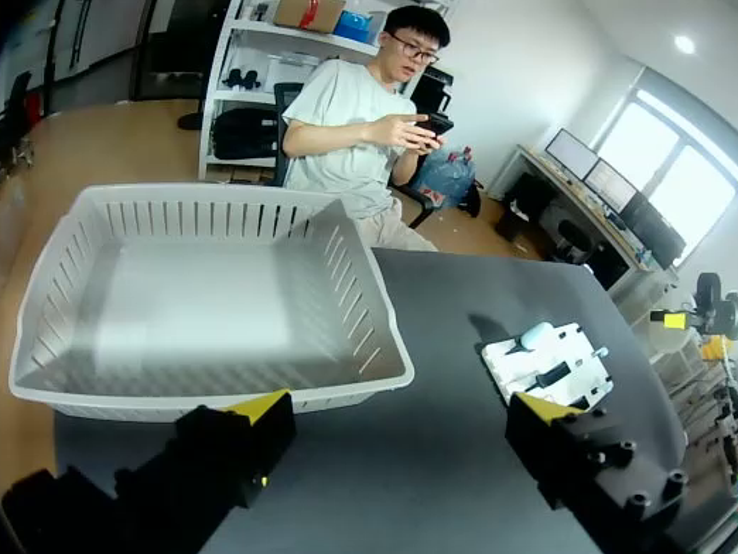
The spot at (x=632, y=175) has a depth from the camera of 193.7 centimetres.
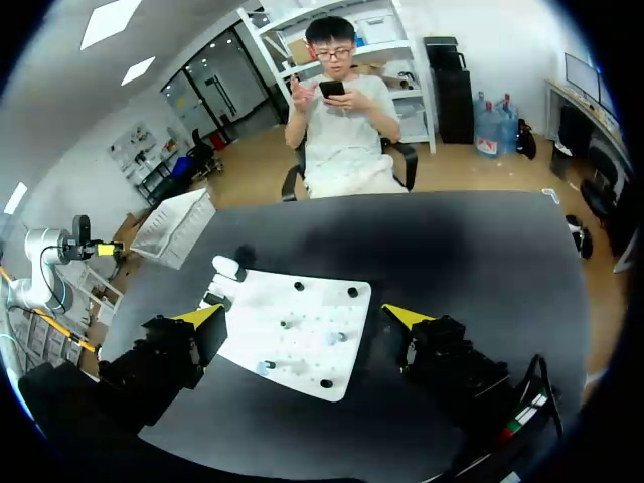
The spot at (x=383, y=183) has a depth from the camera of 77.0 centimetres.
